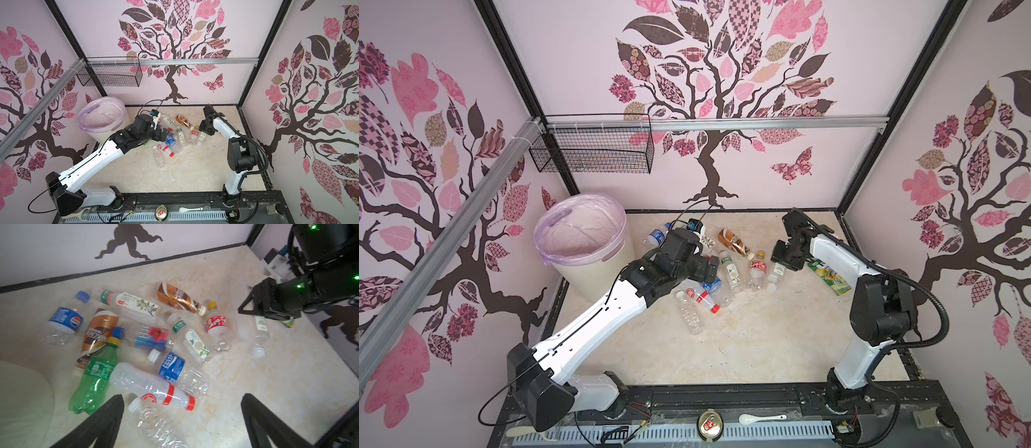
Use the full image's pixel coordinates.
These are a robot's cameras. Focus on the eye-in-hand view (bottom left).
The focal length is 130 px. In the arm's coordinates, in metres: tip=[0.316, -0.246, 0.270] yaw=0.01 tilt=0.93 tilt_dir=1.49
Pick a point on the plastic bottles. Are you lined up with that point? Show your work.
Plastic bottles: pixel (172, 367)
Where the gripper would land if lowered straight down: (168, 399)
Error right in the image ≈ 0.005 m
Error up in the image ≈ 0.062 m
Image right, in the arm's axes = (cos(yaw), sin(yaw)) = (cos(0.01), sin(0.01)) = (1.000, 0.010)
Image up, in the arm's axes = (-sin(yaw), cos(yaw)) = (-0.010, 1.000)
Move = error right * image right + error up * image up = 0.005 * (1.000, 0.010) + 0.062 * (-0.010, 1.000) = (0.004, 0.062) m
New position = tip + move = (0.316, -0.246) + (0.004, 0.062) = (0.320, -0.184) m
Distance to move = sqrt(0.004^2 + 0.062^2) = 0.062 m
Lined up (within 0.02 m)? 0.062 >= 0.02, so no
